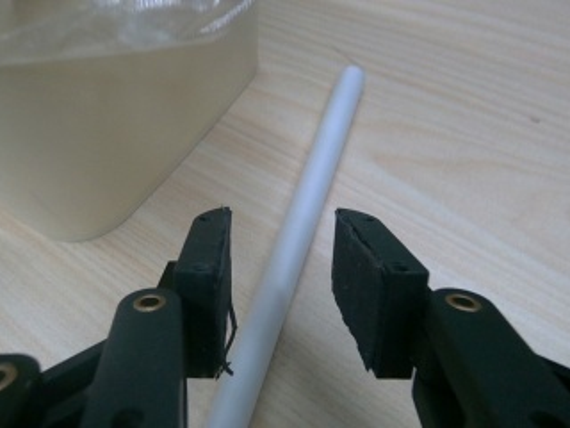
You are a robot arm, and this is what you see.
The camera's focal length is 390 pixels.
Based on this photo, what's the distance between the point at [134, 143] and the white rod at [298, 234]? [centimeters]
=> About 6.7 cm
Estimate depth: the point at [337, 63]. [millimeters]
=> About 203 mm
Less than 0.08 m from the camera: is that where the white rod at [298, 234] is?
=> No
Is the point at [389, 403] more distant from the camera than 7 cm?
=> Yes
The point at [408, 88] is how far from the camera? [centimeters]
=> About 19.3 cm
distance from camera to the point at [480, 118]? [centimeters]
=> About 18.3 cm
